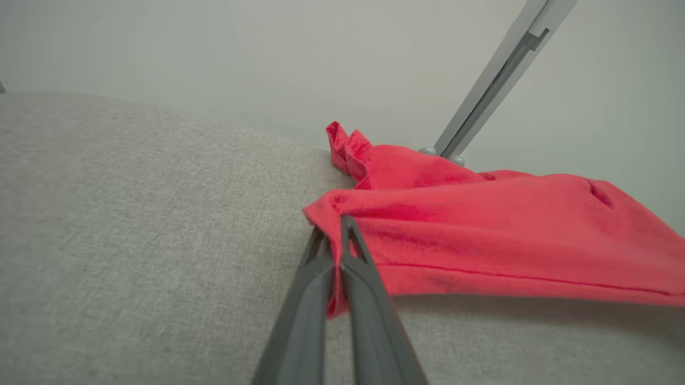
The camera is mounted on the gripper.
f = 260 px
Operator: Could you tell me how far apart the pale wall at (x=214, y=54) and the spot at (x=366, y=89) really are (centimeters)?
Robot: 28.8
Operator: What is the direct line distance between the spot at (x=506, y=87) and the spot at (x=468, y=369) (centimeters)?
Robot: 52.4
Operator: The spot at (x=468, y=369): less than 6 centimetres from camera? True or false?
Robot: False
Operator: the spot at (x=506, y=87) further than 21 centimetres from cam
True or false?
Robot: True
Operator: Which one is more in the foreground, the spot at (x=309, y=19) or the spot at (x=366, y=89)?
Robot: spot at (x=309, y=19)
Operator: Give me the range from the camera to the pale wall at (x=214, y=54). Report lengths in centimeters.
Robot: 46.9
